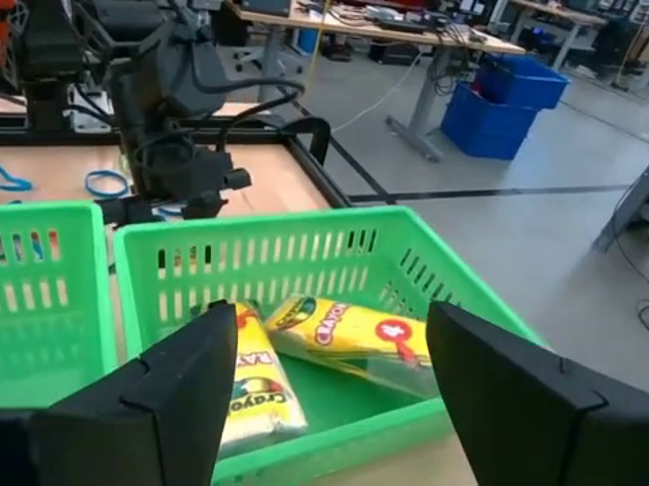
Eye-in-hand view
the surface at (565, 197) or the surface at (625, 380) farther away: The surface at (565, 197).
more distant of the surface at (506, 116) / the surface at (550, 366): The surface at (506, 116).
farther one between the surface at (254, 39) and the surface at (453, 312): The surface at (254, 39).
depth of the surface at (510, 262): 2.29 meters.
